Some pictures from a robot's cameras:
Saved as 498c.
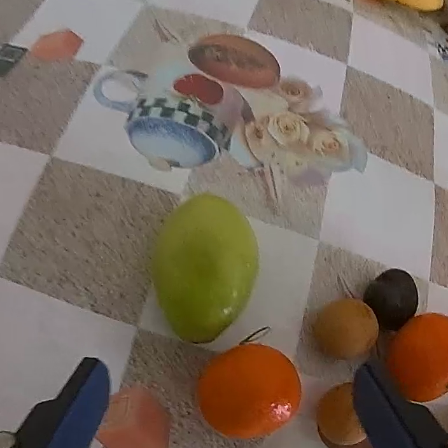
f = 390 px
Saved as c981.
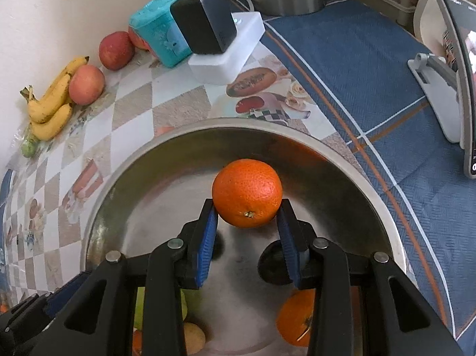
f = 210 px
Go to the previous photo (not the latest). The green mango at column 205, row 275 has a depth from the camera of 0.129 metres.
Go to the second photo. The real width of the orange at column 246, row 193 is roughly 0.038 metres.
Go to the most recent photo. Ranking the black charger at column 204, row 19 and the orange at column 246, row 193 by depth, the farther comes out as the black charger.
